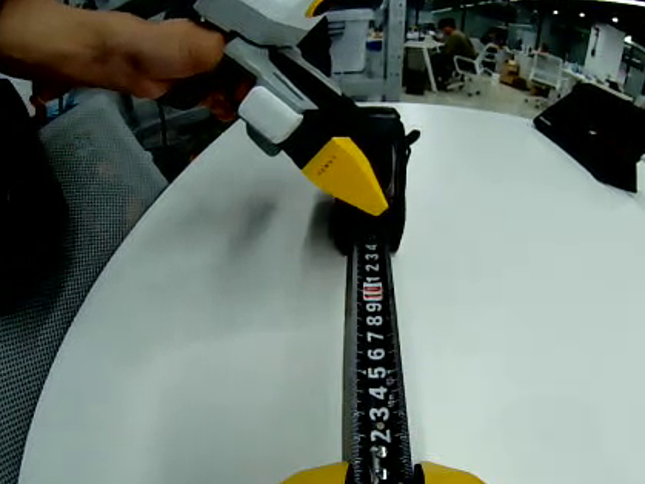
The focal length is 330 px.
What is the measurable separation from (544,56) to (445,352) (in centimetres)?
498.2

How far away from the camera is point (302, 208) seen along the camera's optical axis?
0.889 feet

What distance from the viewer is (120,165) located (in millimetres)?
315

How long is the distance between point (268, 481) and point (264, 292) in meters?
0.112

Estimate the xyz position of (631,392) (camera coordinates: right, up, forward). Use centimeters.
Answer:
(17.4, -7.8, 10.7)

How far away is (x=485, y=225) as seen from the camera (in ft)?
0.768

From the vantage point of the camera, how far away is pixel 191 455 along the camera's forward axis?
0.394 ft

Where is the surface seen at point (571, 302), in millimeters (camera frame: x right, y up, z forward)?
(162, -34, 165)

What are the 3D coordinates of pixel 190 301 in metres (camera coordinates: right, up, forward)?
(-0.088, -0.035, 0.200)

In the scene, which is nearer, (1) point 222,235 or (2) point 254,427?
(2) point 254,427

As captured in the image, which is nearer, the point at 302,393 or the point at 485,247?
the point at 302,393

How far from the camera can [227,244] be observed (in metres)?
0.243

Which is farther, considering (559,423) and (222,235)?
(222,235)

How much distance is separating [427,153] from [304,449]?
0.324 metres

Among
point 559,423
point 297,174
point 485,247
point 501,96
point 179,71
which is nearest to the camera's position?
point 559,423

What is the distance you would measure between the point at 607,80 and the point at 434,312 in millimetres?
5722

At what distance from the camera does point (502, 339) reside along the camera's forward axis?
0.498ft

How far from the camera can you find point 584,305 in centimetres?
16.1

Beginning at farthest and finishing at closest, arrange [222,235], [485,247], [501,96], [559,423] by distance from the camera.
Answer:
[501,96] → [222,235] → [485,247] → [559,423]

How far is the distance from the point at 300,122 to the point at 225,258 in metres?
0.113

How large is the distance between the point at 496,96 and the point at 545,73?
98.2 centimetres

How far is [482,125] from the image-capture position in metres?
0.446

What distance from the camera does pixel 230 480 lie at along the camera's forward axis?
0.363 ft
